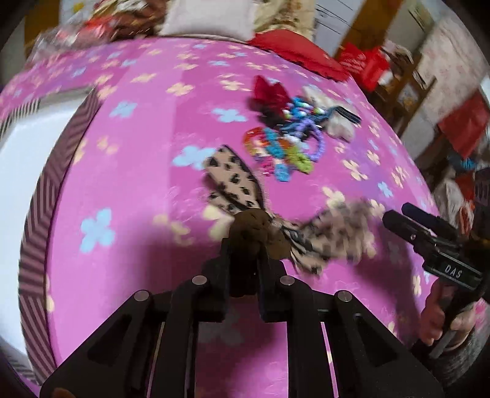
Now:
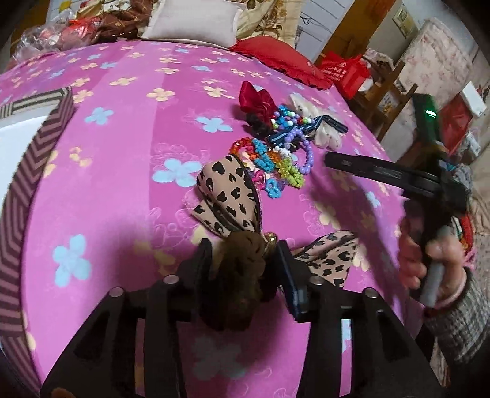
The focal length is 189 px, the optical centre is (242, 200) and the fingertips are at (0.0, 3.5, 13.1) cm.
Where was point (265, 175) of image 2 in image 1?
[276, 161]
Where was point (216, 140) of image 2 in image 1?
[231, 129]
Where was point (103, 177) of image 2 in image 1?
[128, 162]
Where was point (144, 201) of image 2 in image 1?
[164, 183]
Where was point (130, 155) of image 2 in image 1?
[152, 144]
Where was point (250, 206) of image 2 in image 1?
[254, 188]
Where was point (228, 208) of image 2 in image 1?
[230, 194]
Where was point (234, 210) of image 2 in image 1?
[235, 194]
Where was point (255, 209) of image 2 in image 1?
[258, 191]
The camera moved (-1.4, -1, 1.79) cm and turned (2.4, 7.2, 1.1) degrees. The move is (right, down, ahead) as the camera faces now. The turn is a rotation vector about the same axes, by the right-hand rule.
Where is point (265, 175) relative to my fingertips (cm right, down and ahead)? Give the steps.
Same point in image 1: (276, 161)
Lens distortion: small
Without the rotation = (276, 161) rotated by (-2.4, -7.2, -1.1) degrees = (251, 169)
Disparity in x = 251 − 265 = -14 px
Pixels from centre = 251 − 242 = 9 px
Depth = (focal length × move right − pixels from centre × move ahead) / disparity = (189 × (-1.4) − 9 × 1.79) / (-14) = (-264.6 − 16.11) / (-14) = -280.71 / (-14) = 20.1 cm
Right of the camera = (x − centre x) × depth / focal length = (265 − 242) × 20.1 / 189 = 2.4 cm
Down from the camera = (y − centre y) × depth / focal length = (175 − 200) × 20.1 / 189 = -2.7 cm
Offset = (right, down, depth) − fingertips = (2.4, -2.7, 20.1) − (0.0, 3.5, 13.1) = (2.4, -6.2, 7.0) cm
Is that point where the fingertips would close? no
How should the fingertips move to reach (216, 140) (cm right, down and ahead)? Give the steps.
Same point in image 1: (231, 129)
Lens distortion: small
Without the rotation = (231, 129) rotated by (-2.4, -7.2, -1.1) degrees = (206, 137)
Disparity in x = 206 − 216 = -10 px
Pixels from centre = 206 − 242 = -36 px
Depth = (focal length × move right − pixels from centre × move ahead) / disparity = (189 × (-1.4) − (-36) × 1.79) / (-10) = (-264.6 − (-64.44)) / (-10) = -200.16 / (-10) = 20.0 cm
Right of the camera ≈ -2.8 cm
Down from the camera ≈ -6.7 cm
Offset = (right, down, depth) − fingertips = (-2.8, -6.7, 20.0) − (0.0, 3.5, 13.1) = (-2.8, -10.2, 6.9) cm
Is that point where the fingertips would close? no
